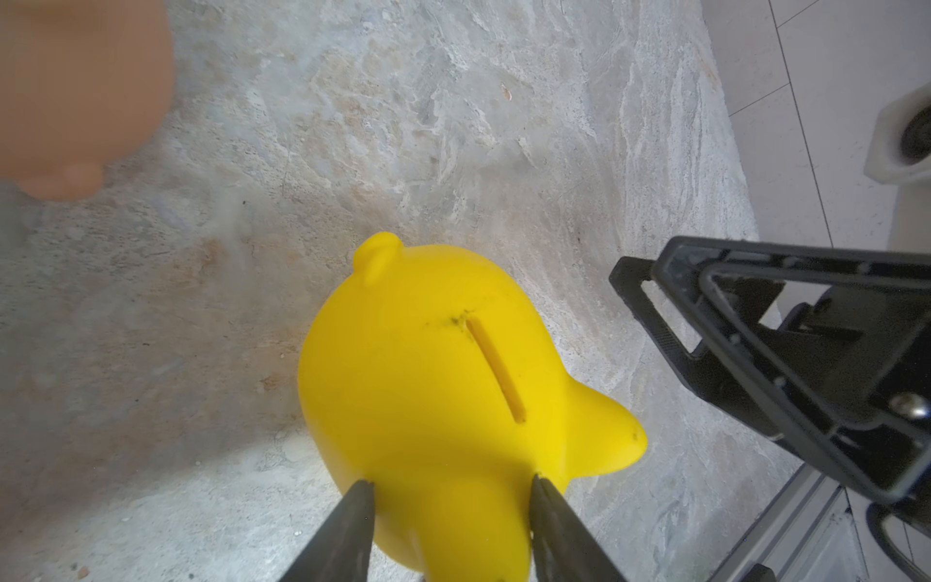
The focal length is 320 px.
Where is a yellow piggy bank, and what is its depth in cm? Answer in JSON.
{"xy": [443, 382], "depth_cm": 9.2}
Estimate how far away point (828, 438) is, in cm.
9.9
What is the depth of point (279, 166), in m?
0.163
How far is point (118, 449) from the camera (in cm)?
12.7
